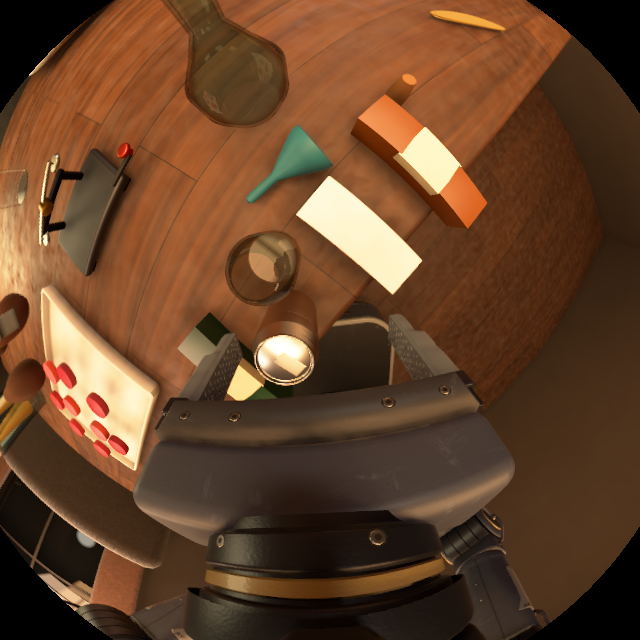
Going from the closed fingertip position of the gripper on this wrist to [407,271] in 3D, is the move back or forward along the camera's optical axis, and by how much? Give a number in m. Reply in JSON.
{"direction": "forward", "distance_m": 0.066}

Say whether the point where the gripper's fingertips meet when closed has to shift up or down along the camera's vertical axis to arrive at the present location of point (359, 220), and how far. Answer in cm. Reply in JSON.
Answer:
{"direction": "up", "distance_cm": 10.8}

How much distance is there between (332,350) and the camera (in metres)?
0.894

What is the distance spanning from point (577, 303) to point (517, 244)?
1.141m

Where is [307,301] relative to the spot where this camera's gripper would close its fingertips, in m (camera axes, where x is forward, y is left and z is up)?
(0.090, 0.009, 0.032)

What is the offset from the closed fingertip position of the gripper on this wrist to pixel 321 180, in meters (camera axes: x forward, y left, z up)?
(0.068, -0.007, 0.173)

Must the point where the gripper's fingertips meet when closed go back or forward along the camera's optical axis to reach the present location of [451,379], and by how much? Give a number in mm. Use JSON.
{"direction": "back", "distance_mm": 92}

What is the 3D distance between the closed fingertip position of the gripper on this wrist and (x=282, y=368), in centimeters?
4.9

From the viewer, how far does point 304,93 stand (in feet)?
0.590

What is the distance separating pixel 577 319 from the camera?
1056 millimetres

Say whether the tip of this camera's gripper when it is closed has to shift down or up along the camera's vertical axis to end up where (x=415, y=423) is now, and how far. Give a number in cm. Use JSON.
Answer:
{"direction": "down", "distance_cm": 1.8}

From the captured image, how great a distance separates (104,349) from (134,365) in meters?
0.068

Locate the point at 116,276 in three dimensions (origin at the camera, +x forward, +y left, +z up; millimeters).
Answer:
(256, 320, 69)

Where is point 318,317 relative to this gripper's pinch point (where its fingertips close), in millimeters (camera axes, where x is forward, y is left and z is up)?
(138, -3, 15)

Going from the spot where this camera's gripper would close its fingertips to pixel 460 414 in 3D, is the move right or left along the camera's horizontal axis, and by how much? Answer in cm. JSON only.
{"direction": "right", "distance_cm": 4.9}

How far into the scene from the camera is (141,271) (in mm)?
258

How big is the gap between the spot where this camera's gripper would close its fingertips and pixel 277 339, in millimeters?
33

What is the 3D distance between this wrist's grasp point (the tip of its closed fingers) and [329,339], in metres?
0.714

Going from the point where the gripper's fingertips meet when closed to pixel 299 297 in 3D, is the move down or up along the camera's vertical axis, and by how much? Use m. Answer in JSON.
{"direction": "up", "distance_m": 0.036}

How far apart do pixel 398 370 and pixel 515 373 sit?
1195mm
